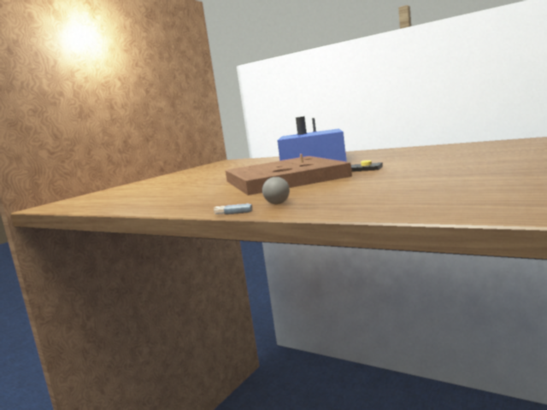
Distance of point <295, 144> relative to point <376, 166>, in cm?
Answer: 23.4 centimeters
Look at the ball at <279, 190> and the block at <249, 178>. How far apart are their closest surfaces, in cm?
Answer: 9.3 centimeters
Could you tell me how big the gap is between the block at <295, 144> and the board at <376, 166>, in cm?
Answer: 11.4 centimeters
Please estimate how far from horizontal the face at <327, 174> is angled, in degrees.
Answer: 90°
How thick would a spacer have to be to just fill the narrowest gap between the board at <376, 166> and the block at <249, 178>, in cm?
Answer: 1.6 centimeters
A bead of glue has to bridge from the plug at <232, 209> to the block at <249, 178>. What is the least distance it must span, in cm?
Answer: 12.1 centimeters
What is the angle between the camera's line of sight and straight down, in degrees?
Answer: 78°
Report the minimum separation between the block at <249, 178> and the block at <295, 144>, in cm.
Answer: 0.8 centimeters
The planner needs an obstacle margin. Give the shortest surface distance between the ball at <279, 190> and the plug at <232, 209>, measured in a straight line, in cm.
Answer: 2.5 centimeters
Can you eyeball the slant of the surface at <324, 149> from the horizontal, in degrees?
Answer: 90°
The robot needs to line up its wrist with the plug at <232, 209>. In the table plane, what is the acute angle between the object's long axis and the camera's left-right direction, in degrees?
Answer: 12°
